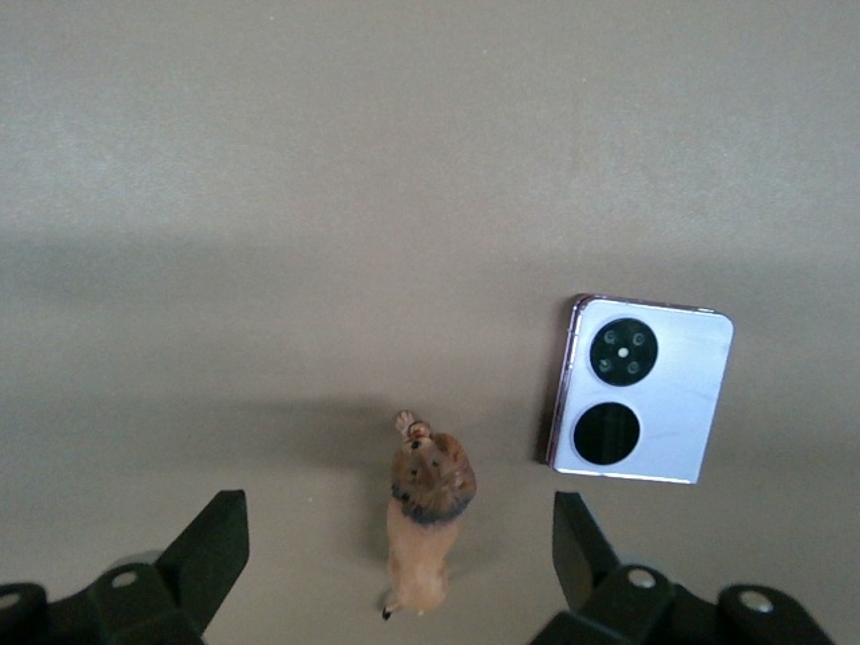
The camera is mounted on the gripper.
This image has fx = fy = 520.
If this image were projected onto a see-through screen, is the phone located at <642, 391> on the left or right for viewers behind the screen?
left

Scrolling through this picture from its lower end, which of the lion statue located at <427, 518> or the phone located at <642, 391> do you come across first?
the lion statue

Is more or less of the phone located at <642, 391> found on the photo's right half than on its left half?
more

